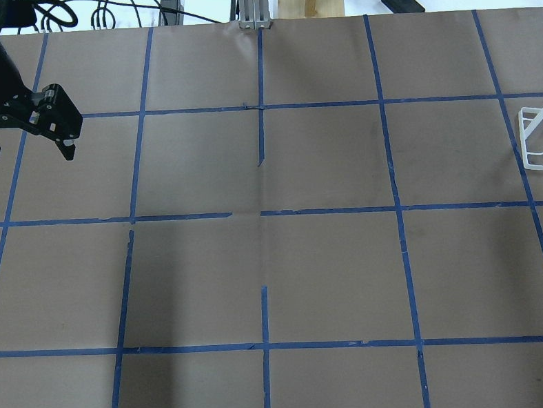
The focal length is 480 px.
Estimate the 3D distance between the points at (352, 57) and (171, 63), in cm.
38.7
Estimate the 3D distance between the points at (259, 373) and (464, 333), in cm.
33.6
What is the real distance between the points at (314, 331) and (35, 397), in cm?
46.1
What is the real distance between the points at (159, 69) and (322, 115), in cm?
36.9
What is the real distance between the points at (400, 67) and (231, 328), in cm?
63.6
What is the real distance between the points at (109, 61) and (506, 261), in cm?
88.7
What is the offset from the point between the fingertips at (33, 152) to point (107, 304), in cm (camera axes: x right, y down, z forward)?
1.5, 22.4, 25.0
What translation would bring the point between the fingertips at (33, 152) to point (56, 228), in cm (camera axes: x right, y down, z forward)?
-10.1, 9.6, 31.6
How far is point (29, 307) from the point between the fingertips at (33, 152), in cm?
36.4
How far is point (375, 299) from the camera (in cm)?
80.7
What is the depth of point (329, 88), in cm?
99.2
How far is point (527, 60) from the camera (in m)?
0.989
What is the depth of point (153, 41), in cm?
107.5
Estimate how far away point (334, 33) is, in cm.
105.1
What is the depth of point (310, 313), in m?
0.803
